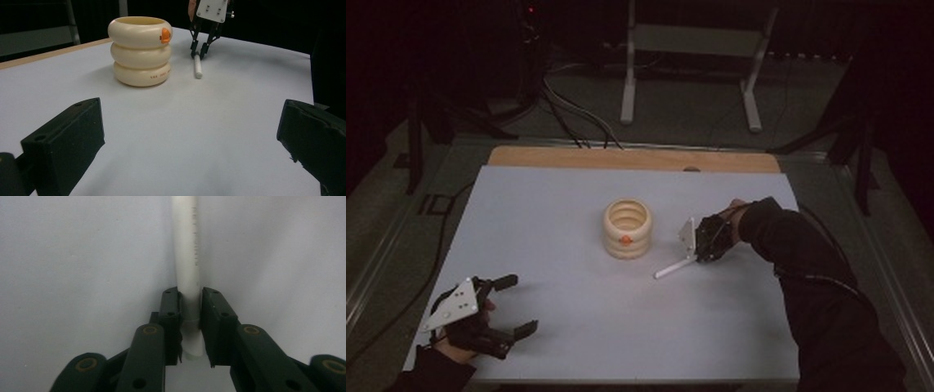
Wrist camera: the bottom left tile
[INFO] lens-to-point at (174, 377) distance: 0.123 metres
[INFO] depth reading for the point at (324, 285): 0.123 metres
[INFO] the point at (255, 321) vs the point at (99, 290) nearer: the point at (99, 290)
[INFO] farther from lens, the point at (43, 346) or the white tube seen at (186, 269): the point at (43, 346)
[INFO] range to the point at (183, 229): 0.076 metres
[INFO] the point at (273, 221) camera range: 0.105 metres
